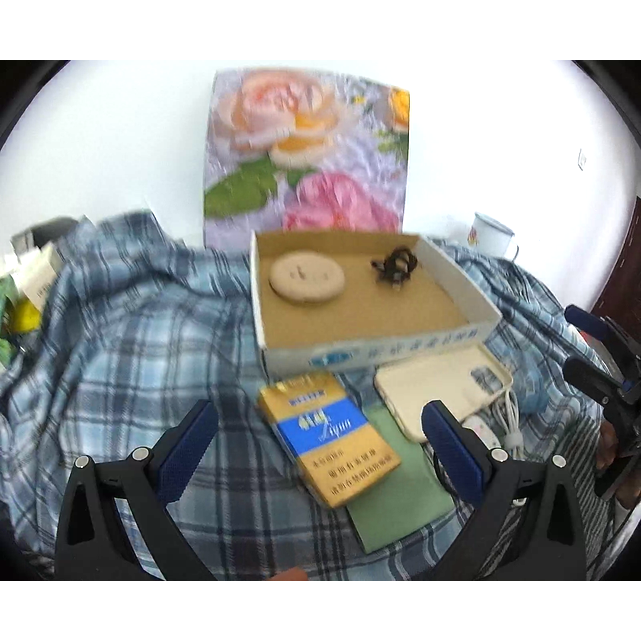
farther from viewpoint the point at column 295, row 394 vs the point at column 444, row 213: point at column 444, row 213
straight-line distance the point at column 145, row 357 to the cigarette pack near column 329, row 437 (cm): 16
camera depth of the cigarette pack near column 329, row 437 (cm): 13
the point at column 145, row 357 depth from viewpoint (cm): 17
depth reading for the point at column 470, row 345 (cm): 23
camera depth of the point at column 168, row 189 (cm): 30
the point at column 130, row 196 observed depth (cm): 28
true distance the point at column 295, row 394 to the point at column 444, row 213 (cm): 54
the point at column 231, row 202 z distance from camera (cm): 28
